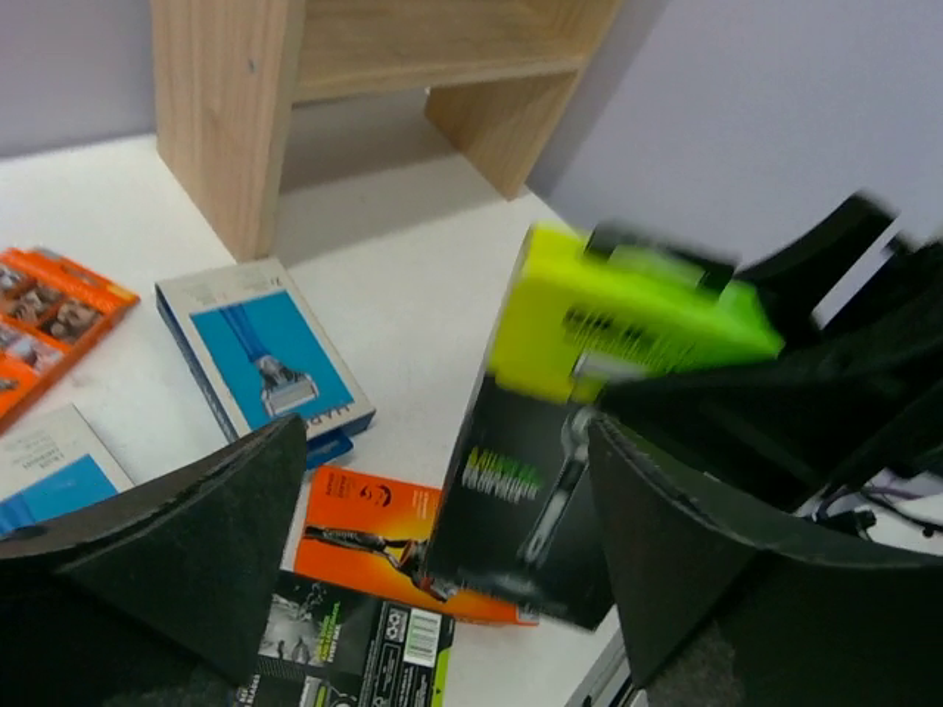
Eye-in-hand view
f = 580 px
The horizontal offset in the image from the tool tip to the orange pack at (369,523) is 3 inches left.
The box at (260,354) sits 15 inches from the gripper's fingertips.
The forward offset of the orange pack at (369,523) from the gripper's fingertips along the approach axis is 4 inches.
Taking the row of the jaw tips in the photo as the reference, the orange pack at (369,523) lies below it.
